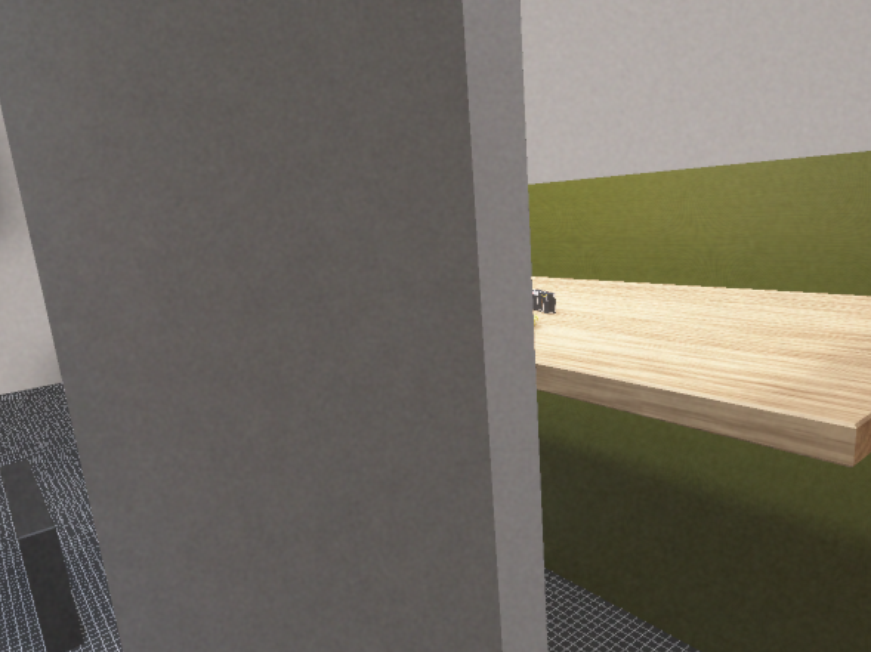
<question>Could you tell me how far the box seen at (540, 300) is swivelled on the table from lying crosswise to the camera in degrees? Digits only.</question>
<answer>73</answer>
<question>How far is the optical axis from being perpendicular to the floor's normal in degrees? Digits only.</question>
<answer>11</answer>
